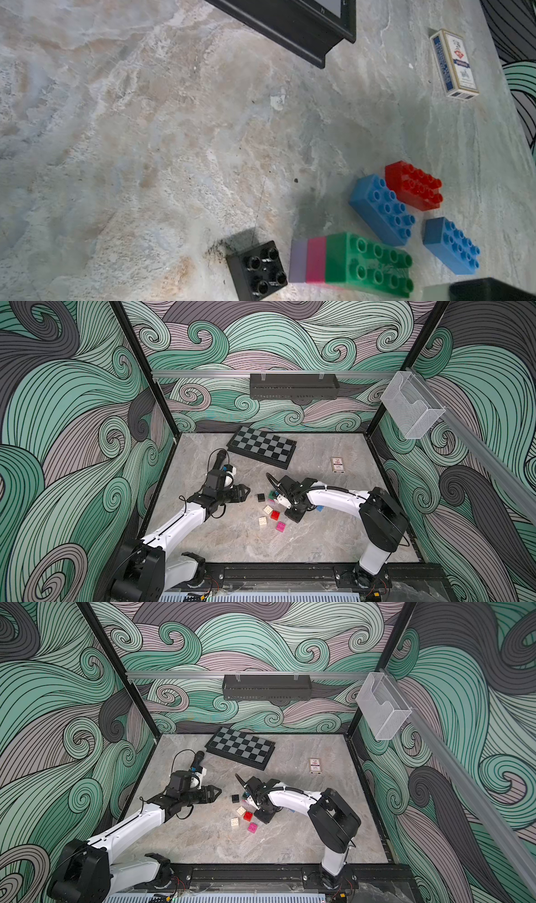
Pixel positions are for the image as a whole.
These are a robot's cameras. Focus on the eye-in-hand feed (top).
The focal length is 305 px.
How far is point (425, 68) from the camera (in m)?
0.422
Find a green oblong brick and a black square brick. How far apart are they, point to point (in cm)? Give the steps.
Green oblong brick: at (368, 264), depth ~ 20.7 cm
Black square brick: at (257, 271), depth ~ 20.7 cm
Offset across the image ~ 7.5 cm
Depth offset = 20.7 - 20.7 = 0.0 cm
Distance = sqrt(offset across the image**2 + depth offset**2) = sqrt(7.5**2 + 0.0**2) = 7.5 cm
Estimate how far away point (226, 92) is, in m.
0.252
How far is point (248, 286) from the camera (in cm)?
20.3
